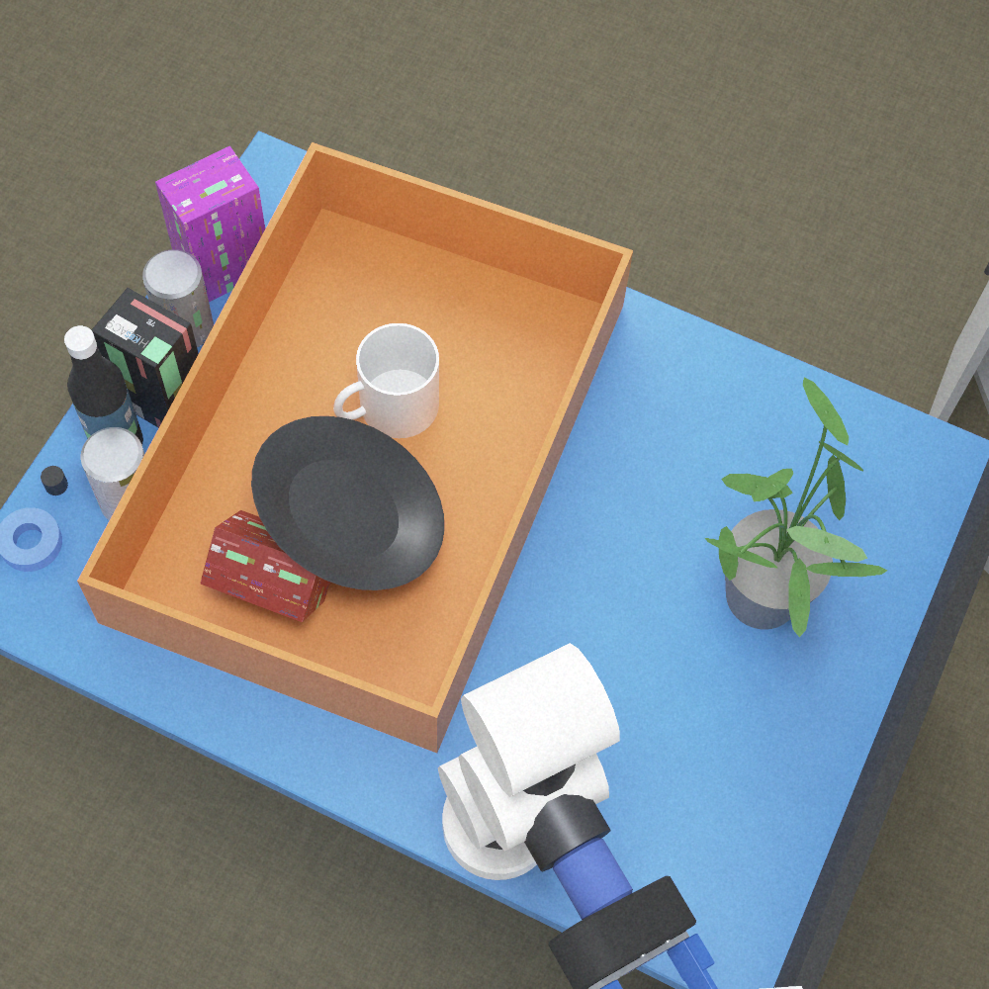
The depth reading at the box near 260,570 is 1.83 meters.
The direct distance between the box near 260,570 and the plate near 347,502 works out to 0.13 meters.
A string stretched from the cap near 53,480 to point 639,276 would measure 1.22 meters.
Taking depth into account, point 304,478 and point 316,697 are 0.24 meters apart.
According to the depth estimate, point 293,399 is 2.02 meters from the camera.
